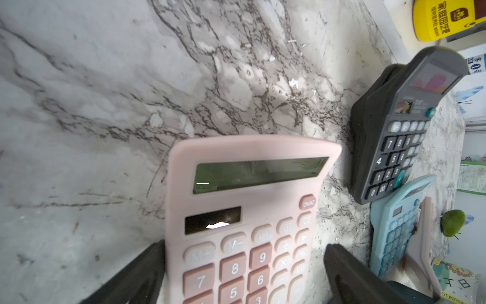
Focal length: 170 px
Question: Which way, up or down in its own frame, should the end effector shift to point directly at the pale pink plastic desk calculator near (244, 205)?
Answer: Up.

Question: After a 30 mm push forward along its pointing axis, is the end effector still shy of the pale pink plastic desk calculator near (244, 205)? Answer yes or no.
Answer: No.

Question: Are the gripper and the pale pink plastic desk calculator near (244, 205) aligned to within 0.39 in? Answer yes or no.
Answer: No.

